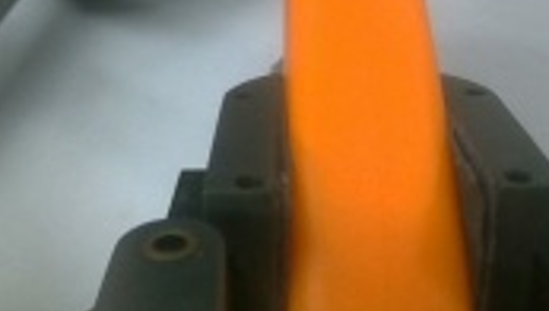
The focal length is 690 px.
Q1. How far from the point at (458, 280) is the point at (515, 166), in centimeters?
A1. 1.4 centimeters

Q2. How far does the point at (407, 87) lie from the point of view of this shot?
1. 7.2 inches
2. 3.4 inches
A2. 2. 3.4 inches

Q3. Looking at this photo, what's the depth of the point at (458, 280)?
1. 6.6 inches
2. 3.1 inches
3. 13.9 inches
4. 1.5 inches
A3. 2. 3.1 inches

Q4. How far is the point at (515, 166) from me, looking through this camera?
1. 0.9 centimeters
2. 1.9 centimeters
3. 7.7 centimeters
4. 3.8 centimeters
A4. 3. 7.7 centimeters

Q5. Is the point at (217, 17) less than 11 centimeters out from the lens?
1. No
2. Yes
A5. 1. No

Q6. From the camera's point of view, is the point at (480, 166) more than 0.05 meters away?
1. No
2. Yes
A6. 2. Yes

